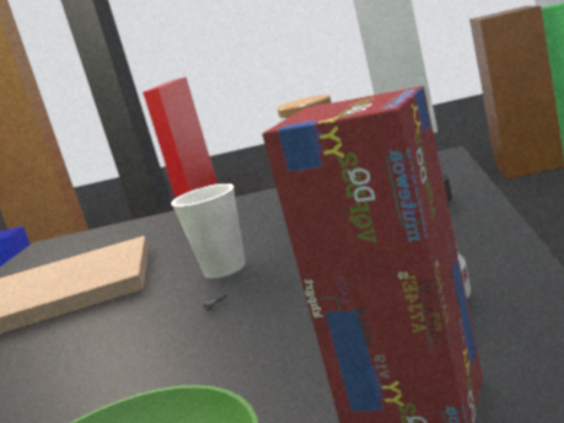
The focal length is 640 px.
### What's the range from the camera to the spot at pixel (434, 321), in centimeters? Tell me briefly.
The depth is 36.1 cm.

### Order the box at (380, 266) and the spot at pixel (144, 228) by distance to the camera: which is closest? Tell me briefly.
The box at (380, 266) is nearer the lens.

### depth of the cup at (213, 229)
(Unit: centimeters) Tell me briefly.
I'd estimate 74.3 cm.

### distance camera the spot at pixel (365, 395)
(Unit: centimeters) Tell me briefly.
Somewhere near 39.7 cm.

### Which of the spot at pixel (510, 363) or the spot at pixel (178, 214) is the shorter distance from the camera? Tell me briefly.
It looks like the spot at pixel (510, 363) is nearer.

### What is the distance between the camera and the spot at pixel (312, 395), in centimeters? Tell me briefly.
About 47.9 cm from the camera.

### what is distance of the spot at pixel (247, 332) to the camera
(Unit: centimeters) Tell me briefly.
Its depth is about 60.8 cm.

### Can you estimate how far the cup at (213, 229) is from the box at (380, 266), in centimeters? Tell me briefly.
About 40.4 cm.

